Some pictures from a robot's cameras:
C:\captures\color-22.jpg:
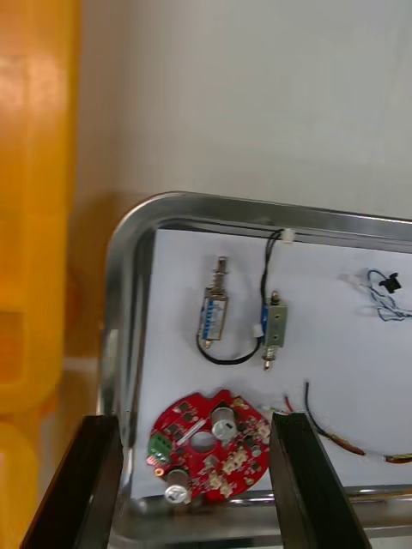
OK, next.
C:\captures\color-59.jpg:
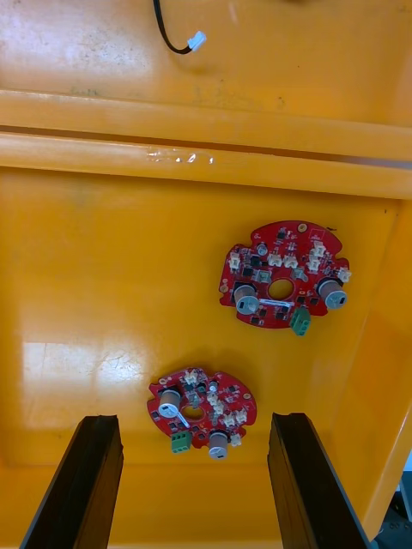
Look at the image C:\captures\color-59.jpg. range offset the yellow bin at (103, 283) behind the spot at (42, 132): 95 millimeters
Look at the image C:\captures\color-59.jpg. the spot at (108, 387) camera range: 281 millimeters
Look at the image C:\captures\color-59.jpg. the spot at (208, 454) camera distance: 315 millimeters
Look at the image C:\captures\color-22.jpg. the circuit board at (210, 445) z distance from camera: 250 millimeters
